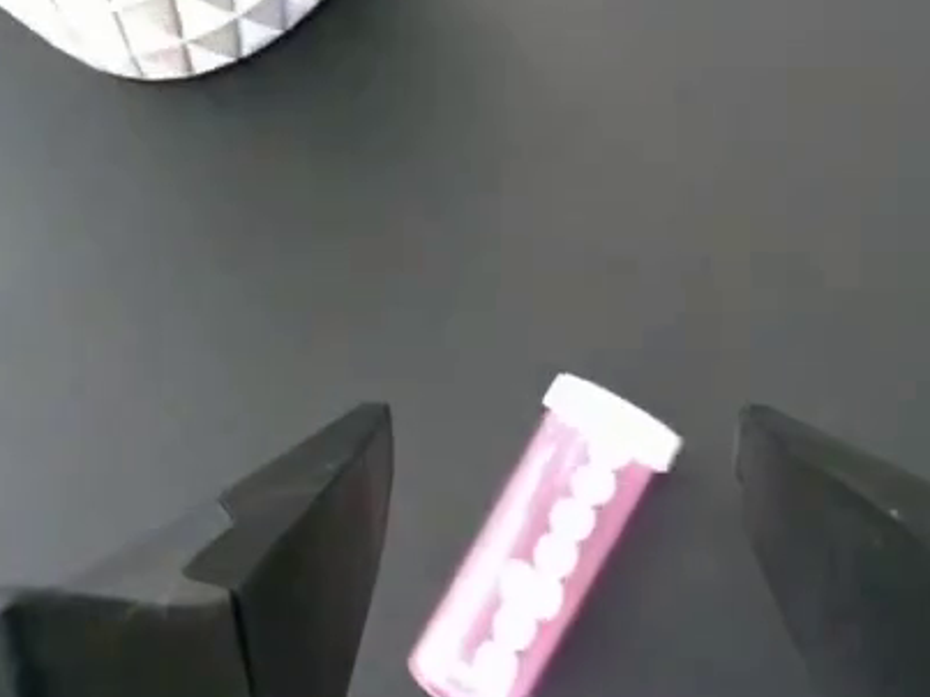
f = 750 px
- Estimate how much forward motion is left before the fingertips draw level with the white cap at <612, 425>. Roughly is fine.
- 3 centimeters.
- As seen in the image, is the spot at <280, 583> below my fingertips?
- Yes.
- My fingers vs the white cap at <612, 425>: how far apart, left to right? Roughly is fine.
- Right: 1 centimeter.
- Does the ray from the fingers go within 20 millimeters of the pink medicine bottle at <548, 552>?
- No.
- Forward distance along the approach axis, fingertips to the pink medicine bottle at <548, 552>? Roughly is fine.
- 2 centimeters.
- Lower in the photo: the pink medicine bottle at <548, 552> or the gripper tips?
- The pink medicine bottle at <548, 552> is lower in the photo.
